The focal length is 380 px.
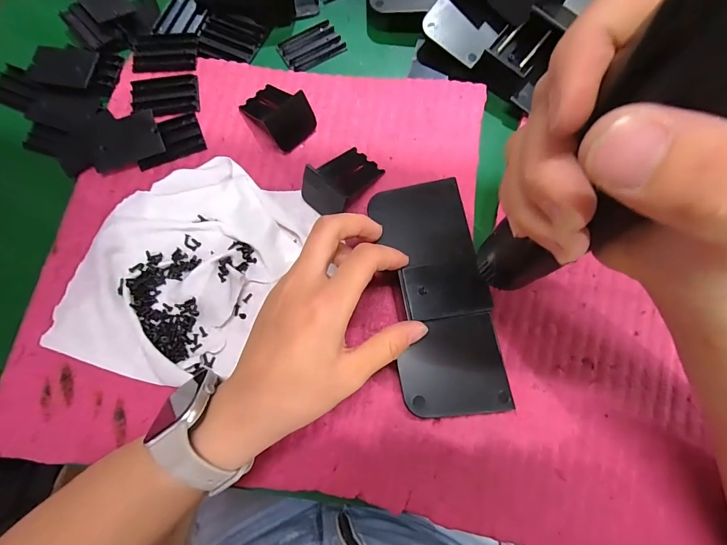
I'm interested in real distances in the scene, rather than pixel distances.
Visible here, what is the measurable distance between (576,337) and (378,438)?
0.157 meters

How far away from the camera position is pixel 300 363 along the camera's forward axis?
0.661ft

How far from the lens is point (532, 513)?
245 millimetres

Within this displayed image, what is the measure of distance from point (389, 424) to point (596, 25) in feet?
0.777

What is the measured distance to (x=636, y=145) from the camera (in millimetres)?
79

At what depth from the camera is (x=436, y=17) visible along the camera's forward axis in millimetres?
316

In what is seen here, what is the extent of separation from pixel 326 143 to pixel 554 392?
0.253 metres

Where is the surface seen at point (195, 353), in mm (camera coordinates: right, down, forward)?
(-116, 56, 265)

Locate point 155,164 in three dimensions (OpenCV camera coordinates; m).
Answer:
(-0.165, -0.086, 0.305)

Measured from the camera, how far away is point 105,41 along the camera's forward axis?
1.079ft

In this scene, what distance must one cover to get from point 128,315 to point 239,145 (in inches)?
6.05

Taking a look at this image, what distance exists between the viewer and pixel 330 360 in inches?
8.28

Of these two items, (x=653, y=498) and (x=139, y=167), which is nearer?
(x=653, y=498)

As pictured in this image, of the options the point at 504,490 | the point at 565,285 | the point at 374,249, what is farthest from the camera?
the point at 565,285

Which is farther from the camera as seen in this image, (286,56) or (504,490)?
(286,56)

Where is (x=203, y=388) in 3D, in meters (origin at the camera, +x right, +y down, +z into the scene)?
(-0.091, 0.066, 0.218)

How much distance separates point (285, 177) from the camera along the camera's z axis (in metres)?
0.305

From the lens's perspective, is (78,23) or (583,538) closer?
(583,538)

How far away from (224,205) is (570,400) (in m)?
0.284

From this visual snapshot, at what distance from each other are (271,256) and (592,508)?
0.273 m

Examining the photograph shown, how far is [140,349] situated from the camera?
10.35 inches

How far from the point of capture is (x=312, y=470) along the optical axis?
25.1 centimetres

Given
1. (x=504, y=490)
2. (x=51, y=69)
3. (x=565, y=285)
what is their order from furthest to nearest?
(x=51, y=69) → (x=565, y=285) → (x=504, y=490)
